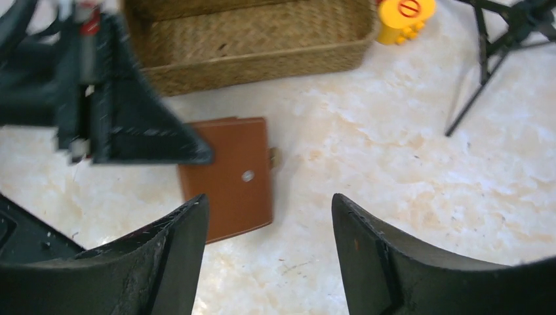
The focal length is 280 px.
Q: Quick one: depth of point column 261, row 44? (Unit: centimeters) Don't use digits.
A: thirty-three centimetres
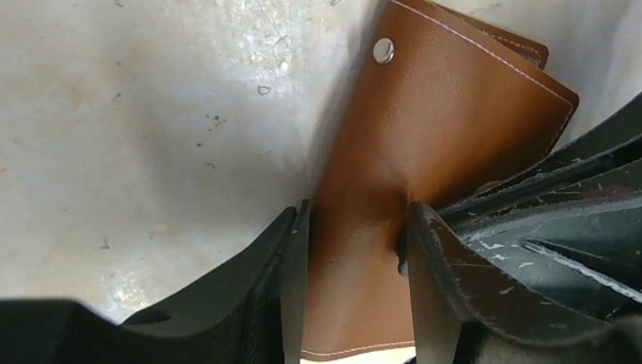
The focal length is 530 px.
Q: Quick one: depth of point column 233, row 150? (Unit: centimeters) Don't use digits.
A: fourteen centimetres
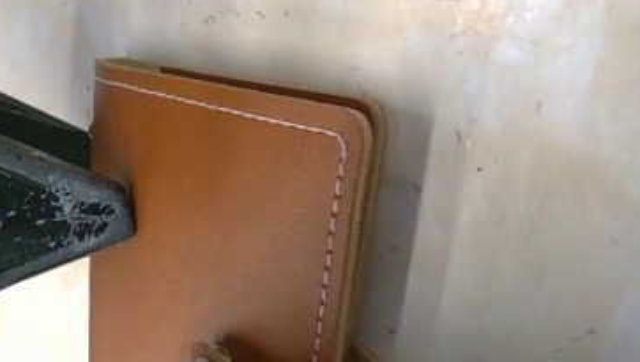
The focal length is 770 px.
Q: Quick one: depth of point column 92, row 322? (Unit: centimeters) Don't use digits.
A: seventeen centimetres
